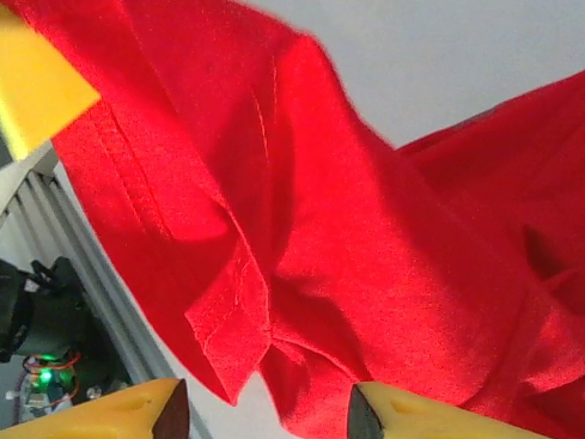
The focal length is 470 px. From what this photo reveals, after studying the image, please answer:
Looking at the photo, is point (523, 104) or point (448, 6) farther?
point (448, 6)

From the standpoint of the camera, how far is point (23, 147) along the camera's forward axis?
0.118 metres

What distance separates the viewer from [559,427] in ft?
0.662

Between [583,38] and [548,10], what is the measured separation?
0.108 ft

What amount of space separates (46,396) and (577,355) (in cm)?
46.5

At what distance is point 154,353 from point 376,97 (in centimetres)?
28.4

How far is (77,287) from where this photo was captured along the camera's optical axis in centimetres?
50.1

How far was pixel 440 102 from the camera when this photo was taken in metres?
0.332

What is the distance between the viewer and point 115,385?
1.374 feet

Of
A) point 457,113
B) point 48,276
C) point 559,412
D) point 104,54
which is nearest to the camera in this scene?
point 104,54

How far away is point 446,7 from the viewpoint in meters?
0.355

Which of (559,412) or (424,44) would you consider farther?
(424,44)

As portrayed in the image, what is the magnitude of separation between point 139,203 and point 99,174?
15 millimetres

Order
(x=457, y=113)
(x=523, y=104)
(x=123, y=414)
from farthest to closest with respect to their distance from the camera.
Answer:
(x=457, y=113), (x=523, y=104), (x=123, y=414)

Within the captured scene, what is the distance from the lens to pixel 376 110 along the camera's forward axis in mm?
360

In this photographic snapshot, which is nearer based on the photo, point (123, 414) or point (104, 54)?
point (123, 414)

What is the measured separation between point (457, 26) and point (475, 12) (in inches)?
0.56

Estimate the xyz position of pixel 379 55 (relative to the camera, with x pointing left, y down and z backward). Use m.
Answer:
(-0.068, -0.128, -0.376)

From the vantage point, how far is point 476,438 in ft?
0.233

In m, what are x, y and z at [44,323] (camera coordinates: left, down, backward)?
(0.232, 0.098, -0.422)

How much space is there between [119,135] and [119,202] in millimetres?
22

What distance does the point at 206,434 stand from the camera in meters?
0.346

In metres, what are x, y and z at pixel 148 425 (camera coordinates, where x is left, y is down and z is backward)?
(0.022, 0.031, -0.069)
